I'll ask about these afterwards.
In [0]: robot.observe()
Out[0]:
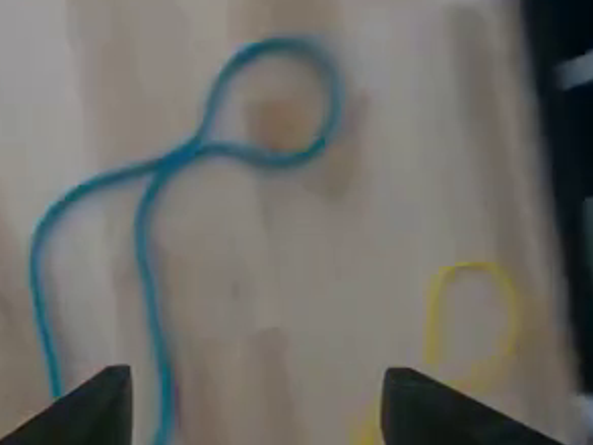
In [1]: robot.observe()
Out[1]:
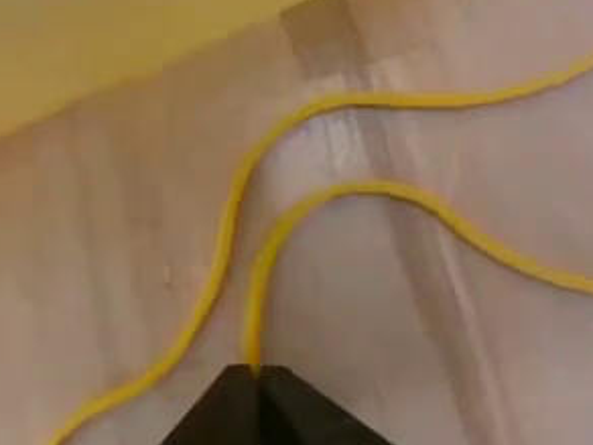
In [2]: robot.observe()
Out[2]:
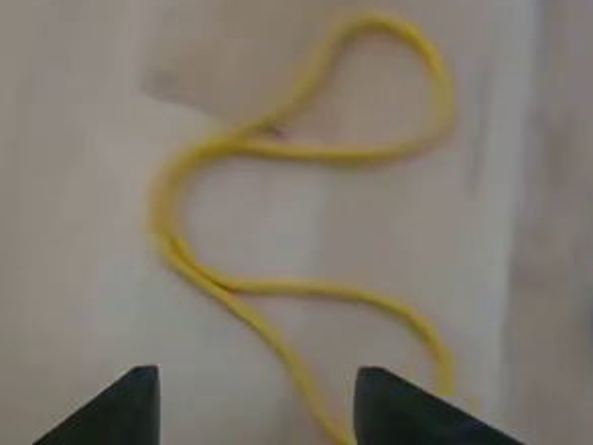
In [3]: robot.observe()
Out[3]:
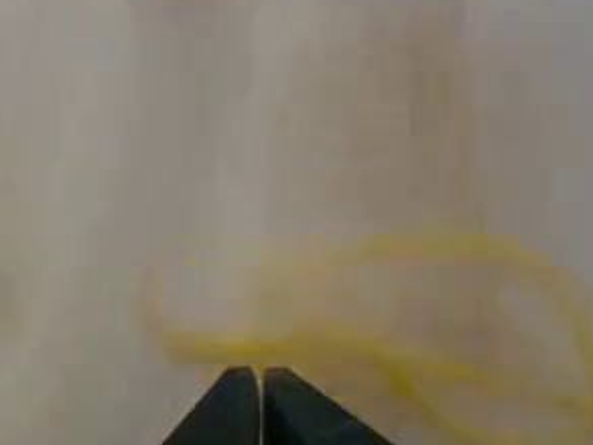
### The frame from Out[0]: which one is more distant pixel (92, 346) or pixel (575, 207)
pixel (575, 207)

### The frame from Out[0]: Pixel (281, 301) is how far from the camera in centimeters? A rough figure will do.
19

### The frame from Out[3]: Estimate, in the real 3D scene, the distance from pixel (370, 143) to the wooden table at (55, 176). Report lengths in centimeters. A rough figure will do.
7

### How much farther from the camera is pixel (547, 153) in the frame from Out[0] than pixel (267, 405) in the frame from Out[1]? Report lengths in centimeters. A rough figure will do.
15

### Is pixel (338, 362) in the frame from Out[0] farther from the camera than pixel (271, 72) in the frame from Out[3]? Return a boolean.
True

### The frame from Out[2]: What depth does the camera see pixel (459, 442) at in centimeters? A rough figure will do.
8

